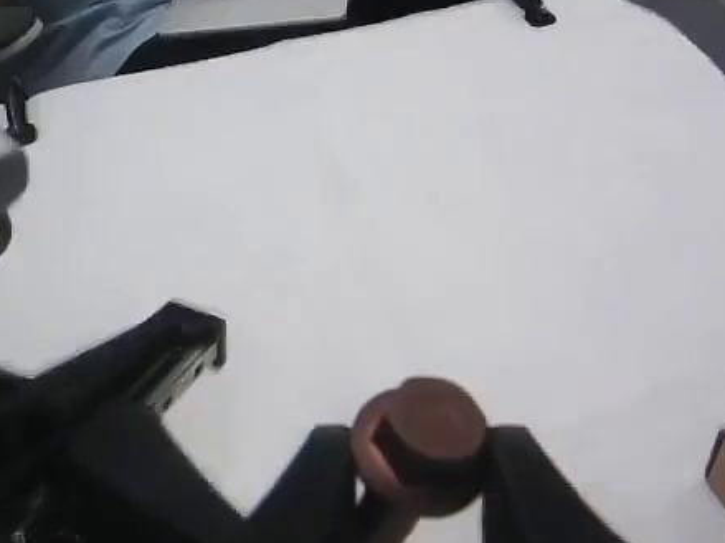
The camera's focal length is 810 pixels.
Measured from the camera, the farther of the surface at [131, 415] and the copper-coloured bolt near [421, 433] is the surface at [131, 415].
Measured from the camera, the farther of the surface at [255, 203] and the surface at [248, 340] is the surface at [255, 203].
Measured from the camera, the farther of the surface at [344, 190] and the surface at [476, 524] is the surface at [344, 190].
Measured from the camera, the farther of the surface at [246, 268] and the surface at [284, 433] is the surface at [246, 268].
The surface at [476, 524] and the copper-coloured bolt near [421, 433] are twenty-six centimetres apart.
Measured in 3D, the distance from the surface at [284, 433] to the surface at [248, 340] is six centimetres.
